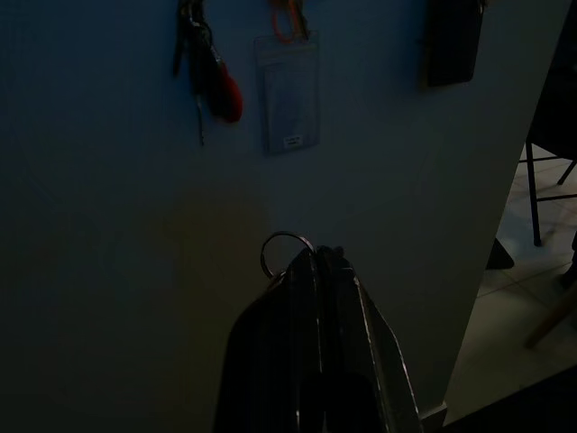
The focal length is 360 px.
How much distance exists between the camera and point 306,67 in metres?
0.282

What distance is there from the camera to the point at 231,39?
0.805 feet

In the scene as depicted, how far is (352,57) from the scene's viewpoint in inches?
11.61

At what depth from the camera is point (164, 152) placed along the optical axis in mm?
264

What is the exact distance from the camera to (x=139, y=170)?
0.869 ft

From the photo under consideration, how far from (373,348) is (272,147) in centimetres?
24.7

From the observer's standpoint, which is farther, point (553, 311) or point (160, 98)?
point (553, 311)

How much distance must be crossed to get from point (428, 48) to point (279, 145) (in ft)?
0.536

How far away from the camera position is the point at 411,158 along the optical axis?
374 millimetres

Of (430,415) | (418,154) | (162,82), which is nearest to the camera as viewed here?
(162,82)

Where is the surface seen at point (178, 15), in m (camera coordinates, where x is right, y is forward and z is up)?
(-0.067, 0.221, 0.126)

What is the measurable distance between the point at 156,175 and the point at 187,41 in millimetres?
98

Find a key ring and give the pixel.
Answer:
[281,250]

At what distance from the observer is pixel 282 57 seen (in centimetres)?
26.8

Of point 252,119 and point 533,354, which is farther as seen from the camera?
point 533,354

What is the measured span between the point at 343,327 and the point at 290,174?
25.5 centimetres

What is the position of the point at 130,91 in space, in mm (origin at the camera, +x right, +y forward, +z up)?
(-103, 236, 84)

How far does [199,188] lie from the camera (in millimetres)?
289
